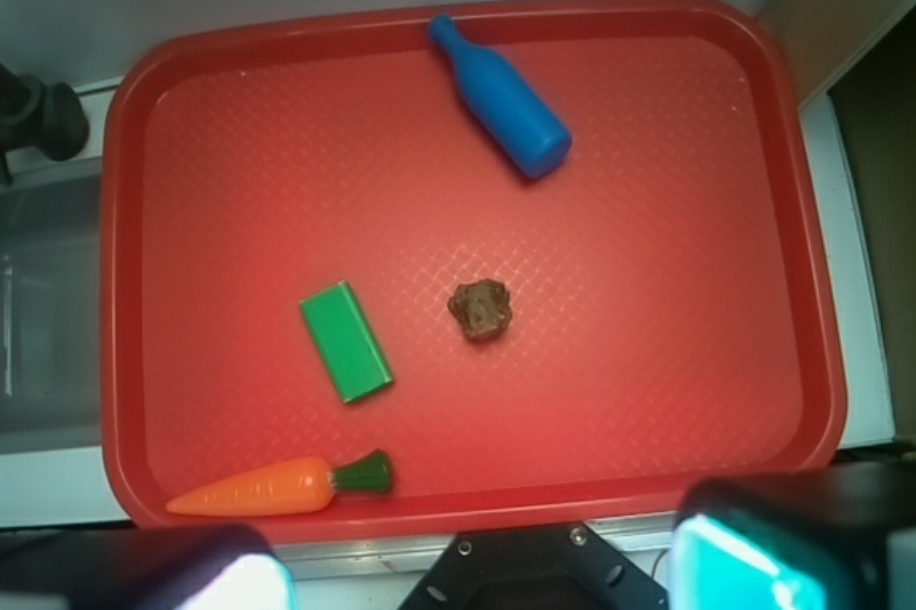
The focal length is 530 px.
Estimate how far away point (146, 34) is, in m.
0.31
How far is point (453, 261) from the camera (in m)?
0.32
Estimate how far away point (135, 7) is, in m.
0.29
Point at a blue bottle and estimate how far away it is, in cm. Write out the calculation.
Position in the image: (500, 100)
Opposite edges: (434, 19), (557, 165)
Size in the image = sqrt((557 - 434)**2 + (165 - 19)**2) = 191 px
True size ~ 11.8 cm
Depth = focal length * true size / size in the image = 530 * 11.8 / 191 = 32.7 cm
